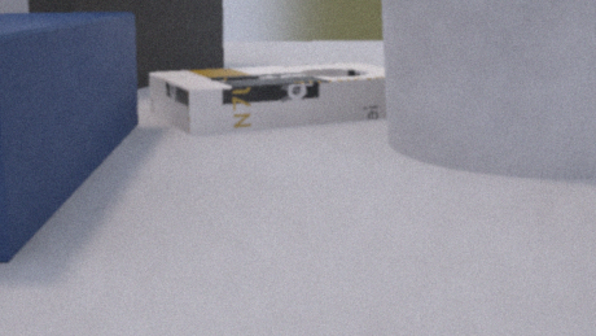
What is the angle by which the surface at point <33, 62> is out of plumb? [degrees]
Around 0°

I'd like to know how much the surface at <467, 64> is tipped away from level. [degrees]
Around 86°

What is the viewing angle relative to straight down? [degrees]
Around 76°

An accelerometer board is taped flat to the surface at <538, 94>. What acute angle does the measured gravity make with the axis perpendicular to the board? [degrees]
Around 86°

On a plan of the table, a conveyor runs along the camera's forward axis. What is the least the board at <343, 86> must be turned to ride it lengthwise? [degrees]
Around 64°

